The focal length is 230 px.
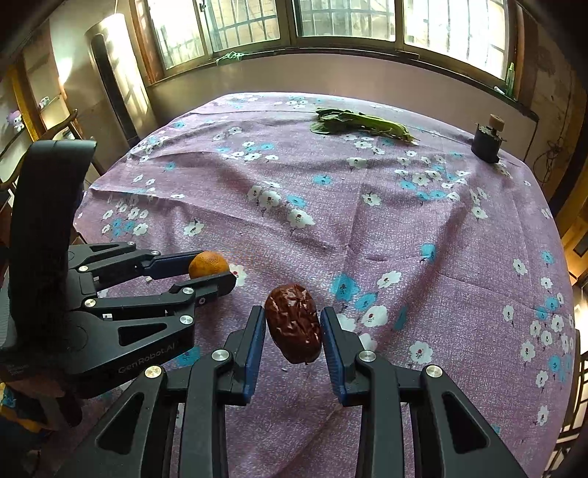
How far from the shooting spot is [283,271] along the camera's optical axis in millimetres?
188

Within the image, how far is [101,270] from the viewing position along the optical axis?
0.113m

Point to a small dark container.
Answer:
(487,143)

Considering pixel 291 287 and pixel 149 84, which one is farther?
pixel 149 84

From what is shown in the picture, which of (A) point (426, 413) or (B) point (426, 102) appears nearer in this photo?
(A) point (426, 413)

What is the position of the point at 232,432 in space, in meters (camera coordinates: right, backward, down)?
(-0.041, -0.118, 0.126)

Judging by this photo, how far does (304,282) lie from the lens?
6.94 inches

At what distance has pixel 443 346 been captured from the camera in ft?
0.443

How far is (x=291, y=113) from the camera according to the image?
0.409 metres

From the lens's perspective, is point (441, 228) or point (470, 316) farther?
point (441, 228)

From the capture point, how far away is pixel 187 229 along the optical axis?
0.759 ft

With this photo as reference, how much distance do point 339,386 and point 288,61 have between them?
4.427 feet

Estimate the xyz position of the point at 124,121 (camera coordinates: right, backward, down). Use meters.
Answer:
(-1.372, -1.233, -1.088)

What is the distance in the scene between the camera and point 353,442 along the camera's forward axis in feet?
0.347

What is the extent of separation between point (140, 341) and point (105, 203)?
39.3 cm

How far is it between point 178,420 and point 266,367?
74 mm

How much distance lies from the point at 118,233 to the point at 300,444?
33.1 cm

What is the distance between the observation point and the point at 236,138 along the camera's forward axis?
14.10 inches
